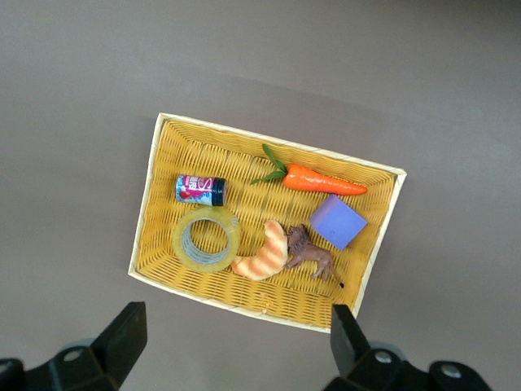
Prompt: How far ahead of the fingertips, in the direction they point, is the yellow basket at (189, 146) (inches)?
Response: Around 15.5 in

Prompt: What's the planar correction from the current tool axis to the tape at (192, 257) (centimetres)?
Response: 10.5 cm left, then 8.6 cm down

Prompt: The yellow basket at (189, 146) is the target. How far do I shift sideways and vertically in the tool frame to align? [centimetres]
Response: 11.2 cm left, then 10.2 cm up

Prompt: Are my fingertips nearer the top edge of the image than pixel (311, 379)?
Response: Yes

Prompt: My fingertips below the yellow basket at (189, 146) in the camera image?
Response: Yes

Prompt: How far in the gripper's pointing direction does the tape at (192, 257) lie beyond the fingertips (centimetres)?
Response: Around 36.7 cm

